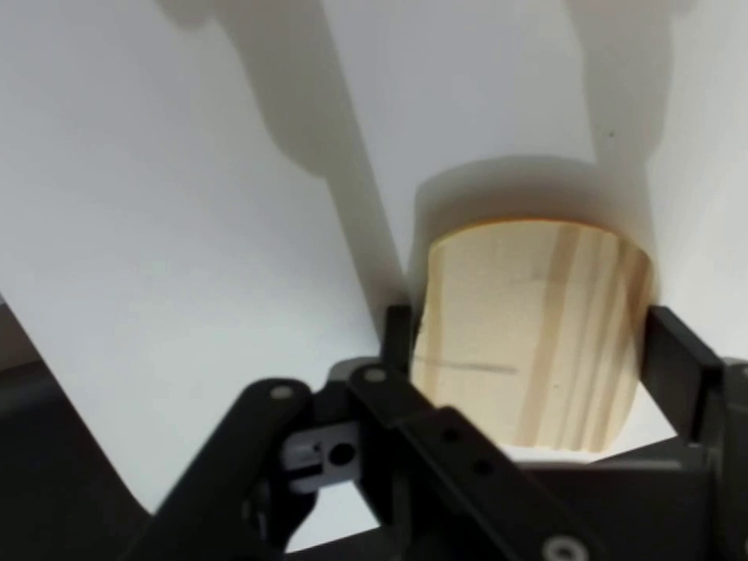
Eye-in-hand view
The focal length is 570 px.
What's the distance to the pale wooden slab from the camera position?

about 15.3cm

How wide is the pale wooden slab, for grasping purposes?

about 6.2cm

